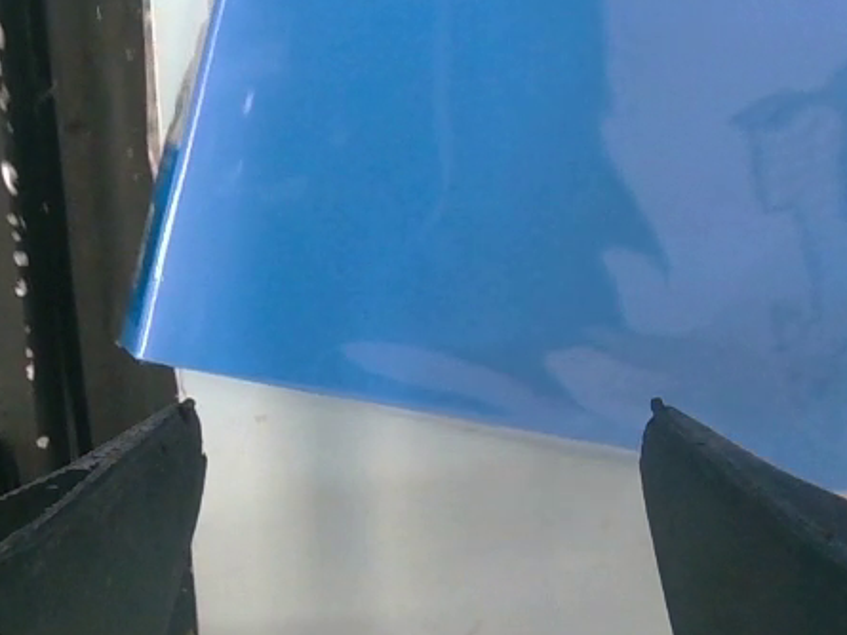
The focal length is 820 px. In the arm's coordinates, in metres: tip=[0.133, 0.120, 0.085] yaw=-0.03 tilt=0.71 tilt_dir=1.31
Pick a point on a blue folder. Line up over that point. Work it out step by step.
Blue folder: at (581, 137)
Spot straight below the gripper: (374, 345)
Gap right in the picture ≈ 0.055 m
Gap up in the picture ≈ 0.052 m
Picture right, in the arm's axes = (cos(yaw), sin(yaw)) = (cos(-0.03), sin(-0.03)) = (1.000, -0.030)
Picture up, in the arm's axes = (-sin(yaw), cos(yaw)) = (0.030, 1.000)
Move = gap right × picture right + gap up × picture up = 0.055 × (1.000, -0.030) + 0.052 × (0.030, 1.000) = (0.057, 0.050) m
Target = tip + move = (0.133, 0.120) + (0.057, 0.050) = (0.190, 0.170) m
Length of the move = √(0.057² + 0.050²) = 0.076 m
Lined up before moving (within 0.02 m)? 0.076 ≥ 0.02, so no
